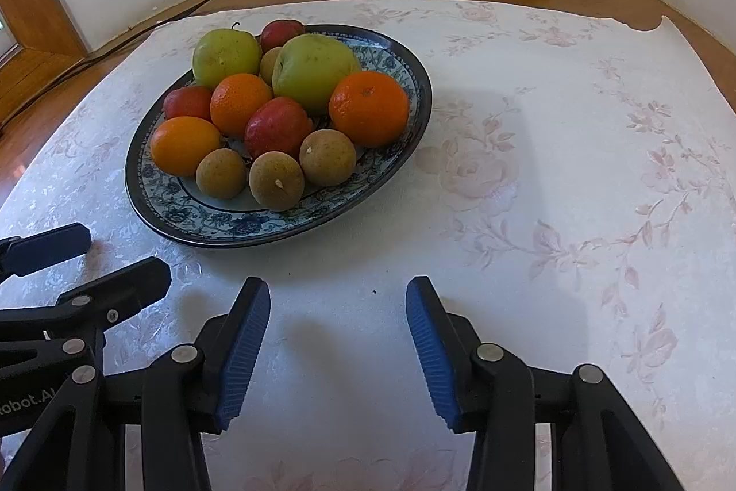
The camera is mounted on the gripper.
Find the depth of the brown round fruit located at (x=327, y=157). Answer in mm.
142 mm

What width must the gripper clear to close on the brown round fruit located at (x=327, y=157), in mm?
23 mm

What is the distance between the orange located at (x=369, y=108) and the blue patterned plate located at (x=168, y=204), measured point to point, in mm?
109 mm

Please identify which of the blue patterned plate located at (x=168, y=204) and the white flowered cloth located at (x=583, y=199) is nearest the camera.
The white flowered cloth

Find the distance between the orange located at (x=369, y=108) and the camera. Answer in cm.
14.6 cm

